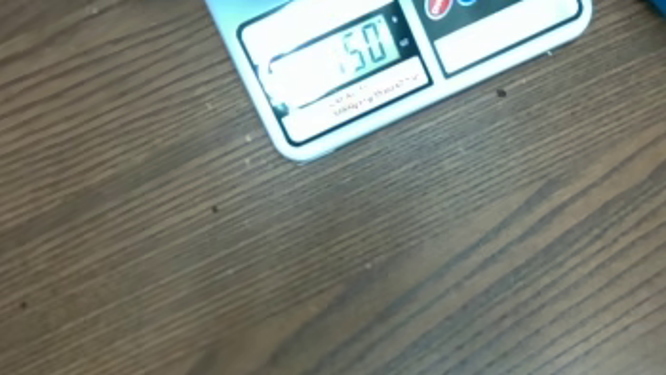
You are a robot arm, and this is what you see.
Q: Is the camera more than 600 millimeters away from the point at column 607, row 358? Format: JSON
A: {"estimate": false}
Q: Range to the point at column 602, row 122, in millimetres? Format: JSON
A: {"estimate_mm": 283}
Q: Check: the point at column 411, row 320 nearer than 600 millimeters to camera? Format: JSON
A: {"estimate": true}
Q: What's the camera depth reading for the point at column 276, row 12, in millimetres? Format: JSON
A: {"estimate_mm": 269}
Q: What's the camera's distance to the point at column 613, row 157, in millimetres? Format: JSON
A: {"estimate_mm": 283}
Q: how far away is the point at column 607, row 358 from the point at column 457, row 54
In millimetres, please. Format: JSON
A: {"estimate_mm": 162}
